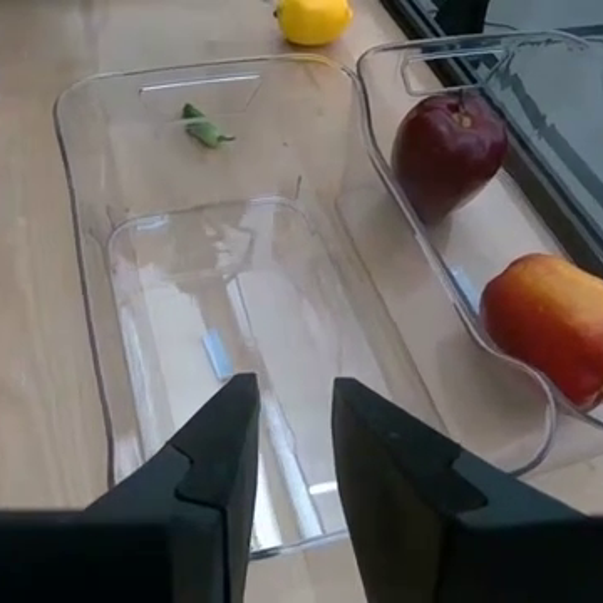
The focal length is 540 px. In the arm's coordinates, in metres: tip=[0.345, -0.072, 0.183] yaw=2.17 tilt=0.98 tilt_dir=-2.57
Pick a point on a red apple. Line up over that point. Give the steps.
Red apple: pixel (449, 151)
Where the gripper would land: (257, 571)
Offset right in the image ≈ 0.116 m
Offset up in the image ≈ 0.223 m
Image right, in the arm's axes = (cos(yaw), sin(yaw)) = (cos(2.17), sin(2.17)) = (-0.564, 0.826)
Image up, in the arm's axes = (-sin(yaw), cos(yaw)) = (-0.826, -0.564)
Move = offset right * image right + offset up * image up = 0.116 * (-0.564, 0.826) + 0.223 * (-0.826, -0.564) = (-0.250, -0.030) m
New position = tip + move = (0.345, -0.072) + (-0.250, -0.030) = (0.095, -0.102) m
Length of the move = sqrt((-0.250)^2 + (-0.030)^2) = 0.252 m
Already lined up (within 0.02 m)? 0.252 >= 0.02, so no
